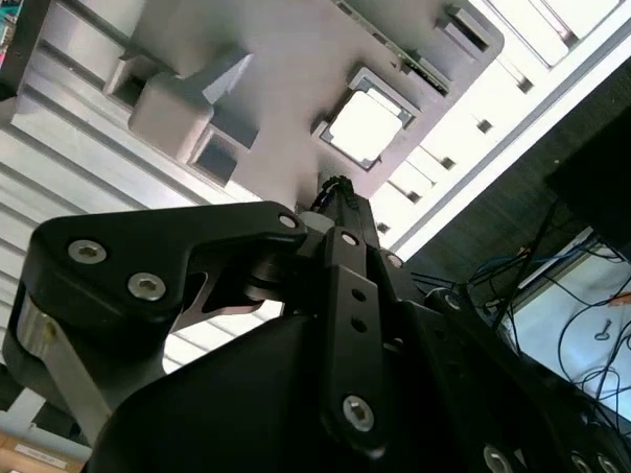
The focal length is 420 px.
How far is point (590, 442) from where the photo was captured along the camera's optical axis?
8.6 cm

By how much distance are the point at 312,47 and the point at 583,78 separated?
0.201m

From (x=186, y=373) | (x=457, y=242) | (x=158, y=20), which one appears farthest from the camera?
(x=457, y=242)

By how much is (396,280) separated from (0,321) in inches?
19.68

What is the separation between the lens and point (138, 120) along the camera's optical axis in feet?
0.597

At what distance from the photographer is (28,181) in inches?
14.20

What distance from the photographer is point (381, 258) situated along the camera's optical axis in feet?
0.414

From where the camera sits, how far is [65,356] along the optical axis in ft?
0.244

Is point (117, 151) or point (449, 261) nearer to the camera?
point (117, 151)

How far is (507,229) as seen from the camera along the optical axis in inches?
52.13

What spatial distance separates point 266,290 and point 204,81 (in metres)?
0.134

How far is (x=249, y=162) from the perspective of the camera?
0.339m

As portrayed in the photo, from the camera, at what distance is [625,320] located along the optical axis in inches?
52.45

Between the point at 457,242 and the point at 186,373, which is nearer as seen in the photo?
the point at 186,373

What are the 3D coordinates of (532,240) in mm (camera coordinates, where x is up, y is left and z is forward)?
(-14, -709, 1342)

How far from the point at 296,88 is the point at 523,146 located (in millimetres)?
188

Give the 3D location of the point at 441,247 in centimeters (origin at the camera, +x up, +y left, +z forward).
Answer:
(-3.8, -41.7, 136.9)

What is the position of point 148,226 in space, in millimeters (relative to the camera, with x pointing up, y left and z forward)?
(2, 36, 90)

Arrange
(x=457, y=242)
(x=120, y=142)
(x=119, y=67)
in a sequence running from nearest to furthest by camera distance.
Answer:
(x=119, y=67), (x=120, y=142), (x=457, y=242)

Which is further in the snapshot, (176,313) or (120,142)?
(120,142)

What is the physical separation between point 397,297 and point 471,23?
0.744 feet

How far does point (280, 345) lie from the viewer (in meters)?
0.081

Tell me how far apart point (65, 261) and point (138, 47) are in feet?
0.913
